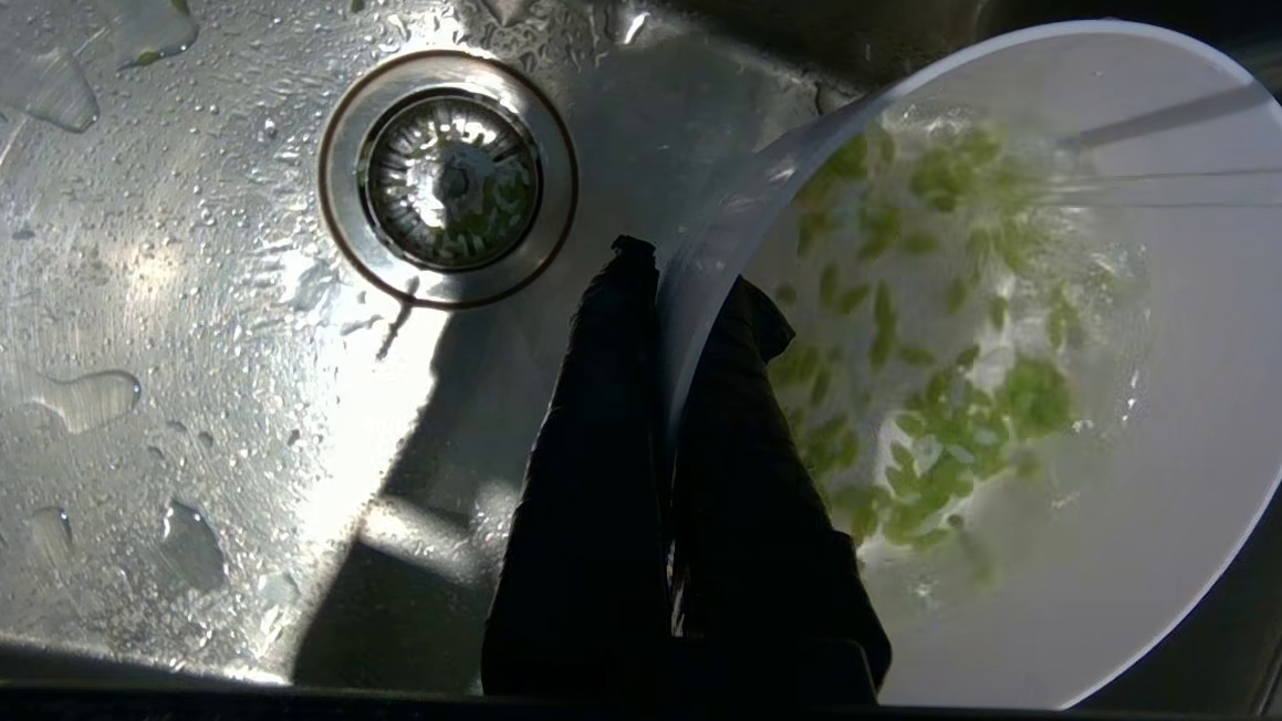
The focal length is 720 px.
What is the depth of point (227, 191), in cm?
33.0
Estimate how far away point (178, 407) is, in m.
0.34
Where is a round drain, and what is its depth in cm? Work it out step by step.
Location: (448, 155)
Edges: (320, 179), (574, 179)
Size in pixels = 574 - 320 = 254 px
Physical size ≈ 11.9 cm
Depth = focal length * physical size / size in pixels = 720 * 11.9 / 254 = 33.7 cm
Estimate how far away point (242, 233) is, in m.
0.33
